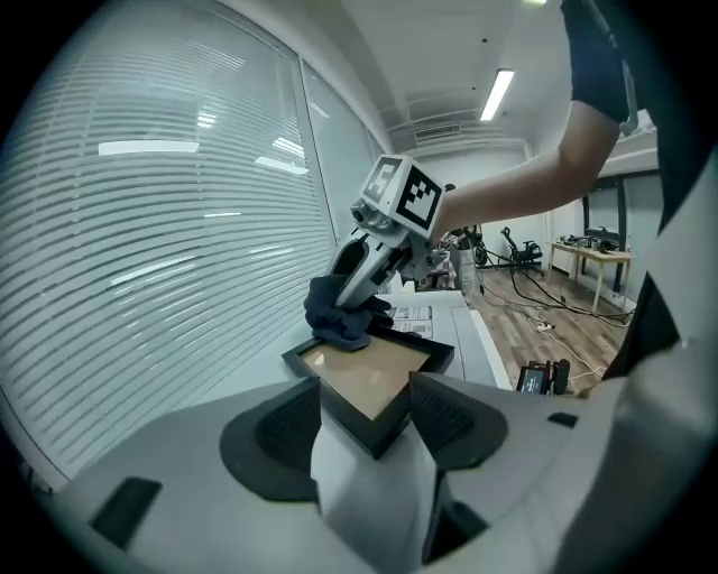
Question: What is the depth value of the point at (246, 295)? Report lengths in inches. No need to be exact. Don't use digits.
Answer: fifteen inches

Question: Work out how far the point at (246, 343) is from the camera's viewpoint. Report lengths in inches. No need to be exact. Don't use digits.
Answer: fourteen inches

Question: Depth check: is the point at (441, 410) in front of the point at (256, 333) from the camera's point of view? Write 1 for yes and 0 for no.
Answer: 1

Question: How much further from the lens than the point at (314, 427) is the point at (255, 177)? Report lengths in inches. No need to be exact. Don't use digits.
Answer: twelve inches

